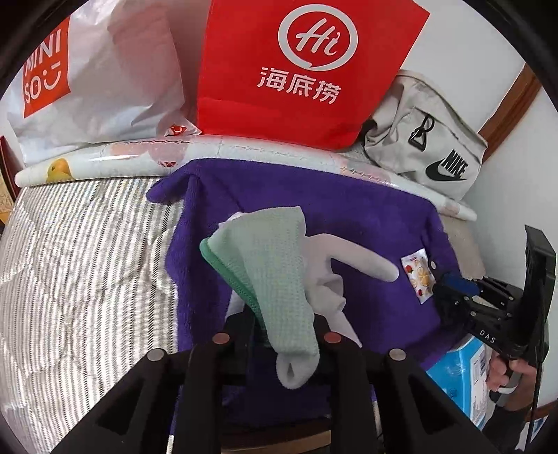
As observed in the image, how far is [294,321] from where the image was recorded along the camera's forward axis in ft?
0.246

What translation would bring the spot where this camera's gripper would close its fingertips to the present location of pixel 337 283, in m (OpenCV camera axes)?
(0.042, -0.007, 0.010)

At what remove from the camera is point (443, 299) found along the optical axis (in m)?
0.190

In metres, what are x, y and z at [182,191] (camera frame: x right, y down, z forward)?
(-0.080, -0.044, 0.170)

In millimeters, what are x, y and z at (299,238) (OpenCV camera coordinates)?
(11, -2, 97)

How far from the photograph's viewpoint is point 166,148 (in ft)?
0.553

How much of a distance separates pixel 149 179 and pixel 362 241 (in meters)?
0.238

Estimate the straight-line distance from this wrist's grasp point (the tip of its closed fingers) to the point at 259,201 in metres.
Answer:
0.094

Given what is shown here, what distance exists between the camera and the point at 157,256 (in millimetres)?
159

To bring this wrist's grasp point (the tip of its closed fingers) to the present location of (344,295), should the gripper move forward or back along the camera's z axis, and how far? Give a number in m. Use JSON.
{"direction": "forward", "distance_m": 0.054}

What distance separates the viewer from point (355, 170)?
0.752ft

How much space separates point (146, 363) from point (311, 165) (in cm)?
21.2

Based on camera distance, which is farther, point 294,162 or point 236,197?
point 294,162

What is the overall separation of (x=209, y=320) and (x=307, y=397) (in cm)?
8.7

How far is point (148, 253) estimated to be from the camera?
0.519 feet

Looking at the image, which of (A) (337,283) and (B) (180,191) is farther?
(B) (180,191)

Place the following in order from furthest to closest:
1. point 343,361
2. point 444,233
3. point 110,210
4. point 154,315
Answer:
1. point 444,233
2. point 110,210
3. point 154,315
4. point 343,361

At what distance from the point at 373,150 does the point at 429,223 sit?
14.8 cm

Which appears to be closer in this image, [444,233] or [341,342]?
[341,342]

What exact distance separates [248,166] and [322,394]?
19.2cm

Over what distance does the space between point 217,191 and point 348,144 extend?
223mm

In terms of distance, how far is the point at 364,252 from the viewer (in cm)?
13.2

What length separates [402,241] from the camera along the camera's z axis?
24.1cm

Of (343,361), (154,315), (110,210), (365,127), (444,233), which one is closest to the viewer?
(343,361)

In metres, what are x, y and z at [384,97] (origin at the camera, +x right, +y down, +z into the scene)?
(0.170, -0.226, 0.246)

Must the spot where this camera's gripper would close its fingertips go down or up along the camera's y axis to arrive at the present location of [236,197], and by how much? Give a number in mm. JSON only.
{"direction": "up", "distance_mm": 73}

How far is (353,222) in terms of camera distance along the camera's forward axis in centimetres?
22.9
